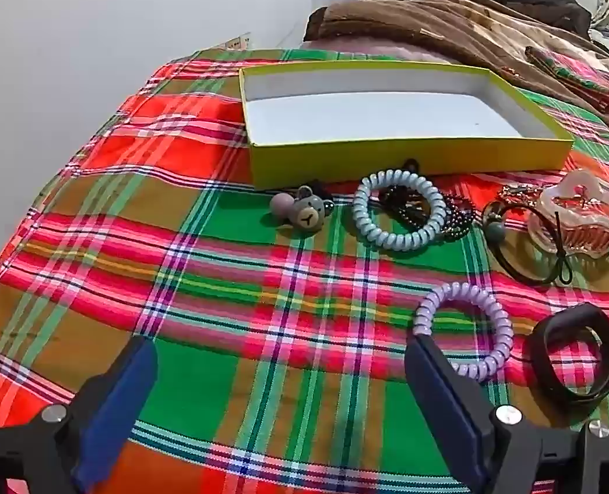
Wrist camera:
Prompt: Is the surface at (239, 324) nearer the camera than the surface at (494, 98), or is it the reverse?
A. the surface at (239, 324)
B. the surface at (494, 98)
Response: A.

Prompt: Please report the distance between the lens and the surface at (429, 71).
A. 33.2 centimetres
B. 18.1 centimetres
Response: A.

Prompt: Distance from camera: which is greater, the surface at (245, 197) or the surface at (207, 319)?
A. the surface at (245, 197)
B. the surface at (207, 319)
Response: A.

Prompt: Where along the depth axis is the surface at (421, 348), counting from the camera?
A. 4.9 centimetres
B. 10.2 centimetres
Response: B.

